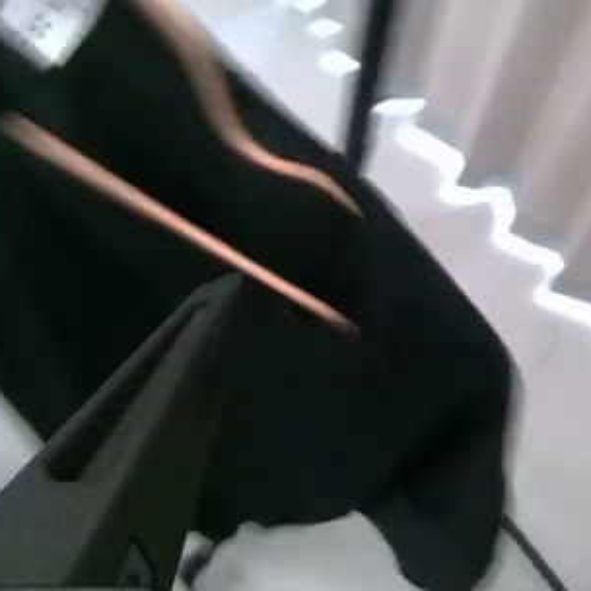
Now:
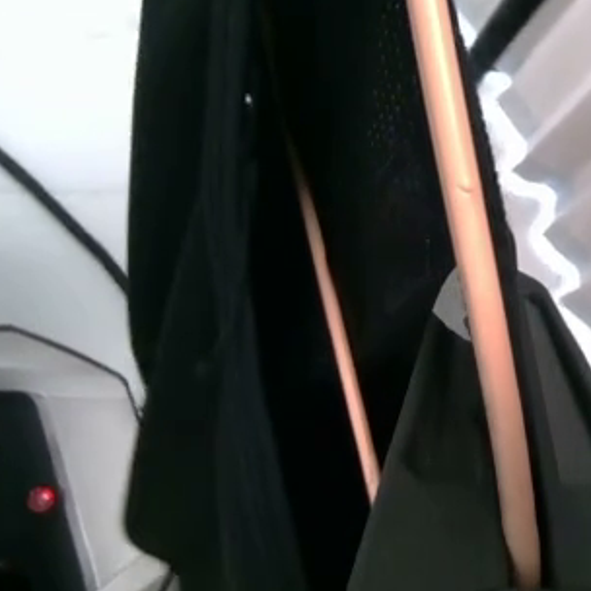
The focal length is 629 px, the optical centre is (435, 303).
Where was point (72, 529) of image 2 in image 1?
out of view
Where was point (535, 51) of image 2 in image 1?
[432, 63]
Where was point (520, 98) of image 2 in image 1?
[436, 113]
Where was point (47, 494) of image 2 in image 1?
out of view
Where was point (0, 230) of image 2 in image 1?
out of view
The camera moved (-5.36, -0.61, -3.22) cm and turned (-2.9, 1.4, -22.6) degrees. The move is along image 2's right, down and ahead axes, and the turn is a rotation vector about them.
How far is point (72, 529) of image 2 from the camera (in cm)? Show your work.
Same point in image 1: out of view, so can't triangulate
Depth by eye ≈ 72.3 cm
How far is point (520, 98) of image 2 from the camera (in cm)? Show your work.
Same point in image 1: (436, 113)
Lens distortion: small
With the camera's turn undone = (436, 113) rotated by (2.9, -1.4, 22.6) degrees = (501, 91)
Shift in x = 501 - 520 = -19 px
Pixels from centre = 501 - 435 = 66 px
Depth = (focal length · move right - pixels from centre · move ahead) / shift = (629 · (-5.36) - 66 · (-3.22)) / (-19) = (-3371.44 - (-212.52)) / (-19) = -3158.92 / (-19) = 166.3 cm
